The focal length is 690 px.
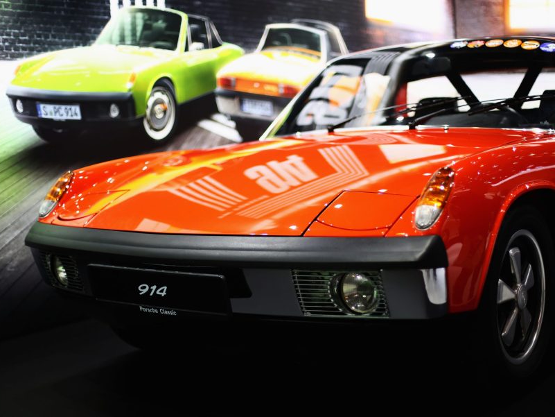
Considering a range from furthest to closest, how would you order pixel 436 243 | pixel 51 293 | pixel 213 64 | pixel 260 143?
pixel 213 64
pixel 51 293
pixel 260 143
pixel 436 243

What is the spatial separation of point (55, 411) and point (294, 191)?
1208 mm

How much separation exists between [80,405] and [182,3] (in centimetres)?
298

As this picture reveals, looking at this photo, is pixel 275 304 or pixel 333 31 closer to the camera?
pixel 275 304

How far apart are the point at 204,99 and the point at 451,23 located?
2.55 meters

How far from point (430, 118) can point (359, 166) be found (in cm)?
94

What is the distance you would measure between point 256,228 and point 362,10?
419 cm

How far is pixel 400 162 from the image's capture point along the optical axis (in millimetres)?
2176

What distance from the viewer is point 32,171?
3940mm

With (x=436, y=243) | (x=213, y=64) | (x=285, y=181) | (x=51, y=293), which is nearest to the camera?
(x=436, y=243)

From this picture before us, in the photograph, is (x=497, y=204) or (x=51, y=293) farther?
(x=51, y=293)

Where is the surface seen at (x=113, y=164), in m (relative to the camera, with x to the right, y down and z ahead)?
(-0.66, -0.18, 2.78)

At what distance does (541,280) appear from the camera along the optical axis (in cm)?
241

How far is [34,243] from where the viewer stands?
95.6 inches

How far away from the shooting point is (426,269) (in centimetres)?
179

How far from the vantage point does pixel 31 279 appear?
3867mm

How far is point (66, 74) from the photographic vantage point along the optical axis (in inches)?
158

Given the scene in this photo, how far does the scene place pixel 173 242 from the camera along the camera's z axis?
79.6 inches

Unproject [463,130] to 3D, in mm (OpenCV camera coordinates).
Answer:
(748, -315, 2748)

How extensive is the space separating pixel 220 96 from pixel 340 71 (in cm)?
161

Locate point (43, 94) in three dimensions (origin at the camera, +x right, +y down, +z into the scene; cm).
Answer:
(-134, -65, 396)

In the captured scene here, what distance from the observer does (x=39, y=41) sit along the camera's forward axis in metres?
3.86
